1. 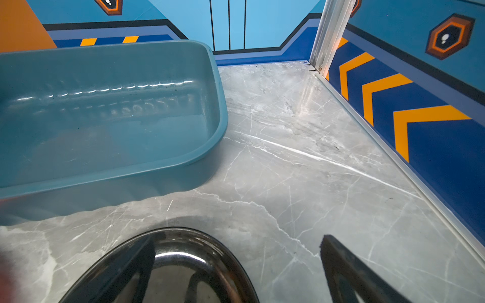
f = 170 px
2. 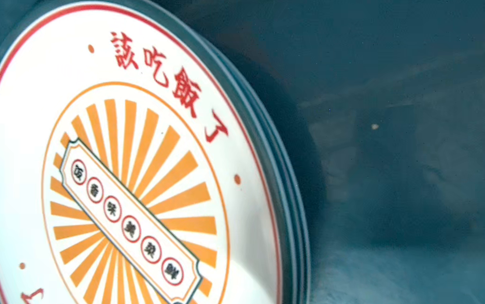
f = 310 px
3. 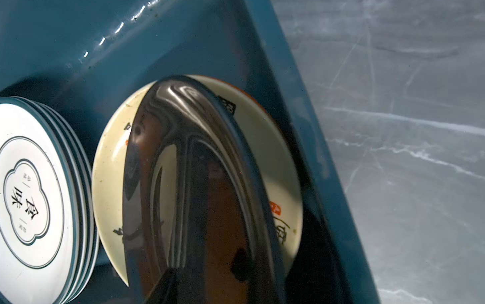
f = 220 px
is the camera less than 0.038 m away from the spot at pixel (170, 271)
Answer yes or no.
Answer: no
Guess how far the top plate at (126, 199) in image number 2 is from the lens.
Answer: 0.14 m
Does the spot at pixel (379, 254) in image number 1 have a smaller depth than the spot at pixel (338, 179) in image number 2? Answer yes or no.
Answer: no
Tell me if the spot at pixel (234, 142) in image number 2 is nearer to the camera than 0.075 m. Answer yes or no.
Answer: no
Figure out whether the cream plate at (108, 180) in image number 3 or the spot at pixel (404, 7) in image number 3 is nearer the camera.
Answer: the spot at pixel (404, 7) in image number 3
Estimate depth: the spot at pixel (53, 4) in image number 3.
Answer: 0.14 m
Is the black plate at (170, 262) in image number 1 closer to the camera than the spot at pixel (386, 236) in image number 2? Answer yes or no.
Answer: no
